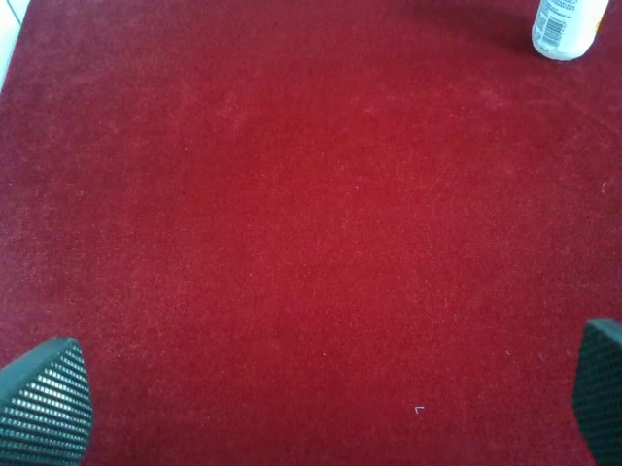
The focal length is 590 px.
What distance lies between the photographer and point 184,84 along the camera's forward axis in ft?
1.67

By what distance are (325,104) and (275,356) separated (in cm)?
22.1

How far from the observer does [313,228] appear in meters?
0.42

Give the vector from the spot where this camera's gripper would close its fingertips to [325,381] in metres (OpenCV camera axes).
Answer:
(0.003, 0.062, 0.241)

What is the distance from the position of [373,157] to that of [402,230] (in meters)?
0.07

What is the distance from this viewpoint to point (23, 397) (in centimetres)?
9.5

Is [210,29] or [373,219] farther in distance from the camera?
[210,29]

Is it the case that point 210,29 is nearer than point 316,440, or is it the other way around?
point 316,440

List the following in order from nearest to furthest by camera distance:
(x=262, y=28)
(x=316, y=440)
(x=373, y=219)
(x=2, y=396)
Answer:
(x=2, y=396) < (x=316, y=440) < (x=373, y=219) < (x=262, y=28)

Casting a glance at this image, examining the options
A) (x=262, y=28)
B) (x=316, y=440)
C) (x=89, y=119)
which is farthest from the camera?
(x=262, y=28)

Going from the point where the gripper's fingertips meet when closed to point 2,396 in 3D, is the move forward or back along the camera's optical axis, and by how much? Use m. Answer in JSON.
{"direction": "back", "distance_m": 0.029}

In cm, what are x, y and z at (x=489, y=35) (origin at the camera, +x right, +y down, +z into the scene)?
(15.4, -17.6, 52.6)

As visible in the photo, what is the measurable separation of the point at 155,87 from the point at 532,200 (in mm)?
319

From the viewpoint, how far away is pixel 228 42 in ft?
1.76

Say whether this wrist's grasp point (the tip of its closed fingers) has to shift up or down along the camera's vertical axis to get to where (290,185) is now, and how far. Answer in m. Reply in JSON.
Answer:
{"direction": "up", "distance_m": 0.064}

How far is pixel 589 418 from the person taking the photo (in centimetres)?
11.5

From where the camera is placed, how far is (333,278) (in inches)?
15.75

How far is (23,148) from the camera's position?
477 millimetres

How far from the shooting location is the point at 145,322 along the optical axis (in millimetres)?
388

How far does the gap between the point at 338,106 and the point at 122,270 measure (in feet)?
0.70

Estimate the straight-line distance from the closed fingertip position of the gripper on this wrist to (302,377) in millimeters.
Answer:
251

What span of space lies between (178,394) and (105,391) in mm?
45

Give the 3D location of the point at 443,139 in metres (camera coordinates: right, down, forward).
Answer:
(0.101, -0.074, 0.463)

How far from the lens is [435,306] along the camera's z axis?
38.6cm

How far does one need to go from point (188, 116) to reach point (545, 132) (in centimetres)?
28.4

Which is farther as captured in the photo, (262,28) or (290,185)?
(262,28)

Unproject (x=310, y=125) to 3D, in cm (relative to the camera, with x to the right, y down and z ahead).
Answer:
(-0.3, -8.8, 47.7)
